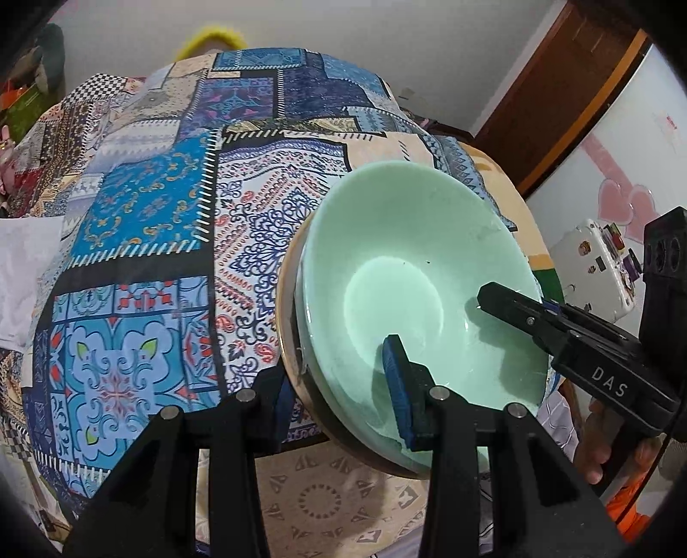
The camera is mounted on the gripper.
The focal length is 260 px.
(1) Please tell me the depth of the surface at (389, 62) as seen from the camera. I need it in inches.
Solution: About 48.5 inches
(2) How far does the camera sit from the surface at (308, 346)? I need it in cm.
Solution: About 8.3 centimeters
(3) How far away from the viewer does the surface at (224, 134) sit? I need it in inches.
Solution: About 11.4 inches
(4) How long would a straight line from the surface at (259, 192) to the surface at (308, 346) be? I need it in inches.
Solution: About 8.8 inches
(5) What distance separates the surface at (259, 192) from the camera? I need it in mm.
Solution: About 259 millimeters
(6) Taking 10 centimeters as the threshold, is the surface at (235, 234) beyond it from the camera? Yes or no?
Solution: Yes
